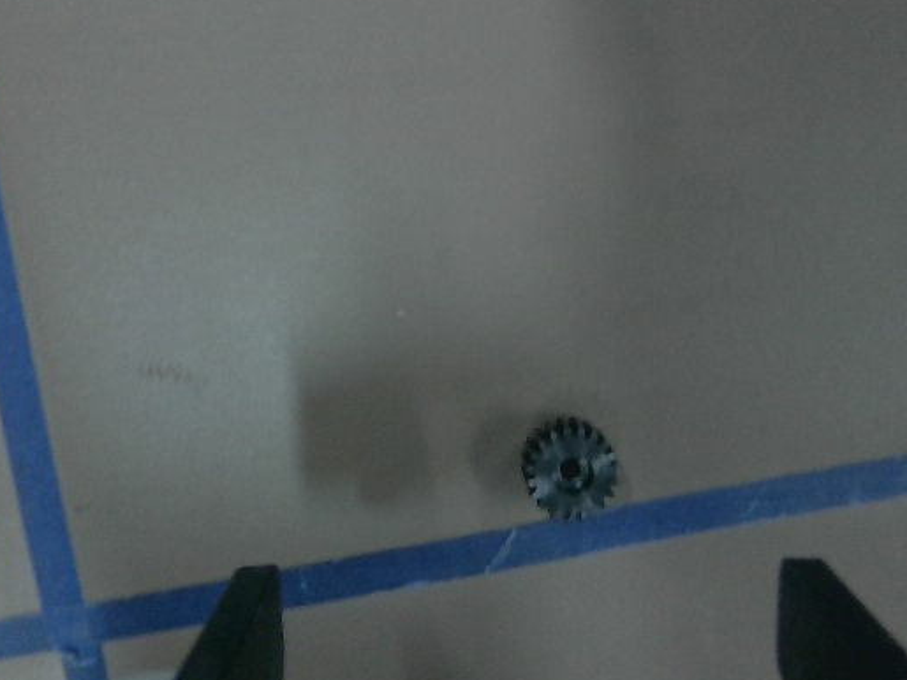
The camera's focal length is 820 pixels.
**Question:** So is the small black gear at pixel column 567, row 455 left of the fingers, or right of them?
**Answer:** right

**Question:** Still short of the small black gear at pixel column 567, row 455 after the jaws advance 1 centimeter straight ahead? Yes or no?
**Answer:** yes

